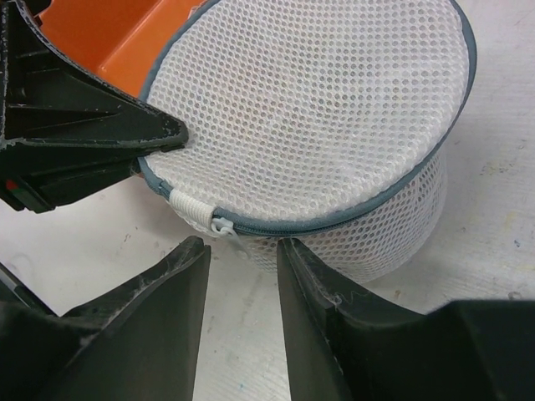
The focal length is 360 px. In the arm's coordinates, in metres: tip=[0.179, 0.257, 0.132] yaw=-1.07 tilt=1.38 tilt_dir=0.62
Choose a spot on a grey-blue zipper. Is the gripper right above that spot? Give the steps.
Grey-blue zipper: at (365, 213)
Going straight down, the gripper lands at: (249, 249)
Error right in the picture ≈ 0.049 m
Error up in the picture ≈ 0.008 m
Picture right, in the arm's axes = (cos(yaw), sin(yaw)) = (cos(-1.07), sin(-1.07)) = (0.480, -0.877)
Picture up, in the arm's axes = (-sin(yaw), cos(yaw)) = (0.877, 0.480)
Move = error right * picture right + error up * picture up = 0.049 * (0.480, -0.877) + 0.008 * (0.877, 0.480) = (0.031, -0.039) m
Goal = tip + move = (0.179, 0.257) + (0.031, -0.039) = (0.210, 0.218) m
Length of the move = sqrt(0.031^2 + (-0.039)^2) = 0.050 m
Lined up (within 0.02 m)? 0.050 >= 0.02, so no
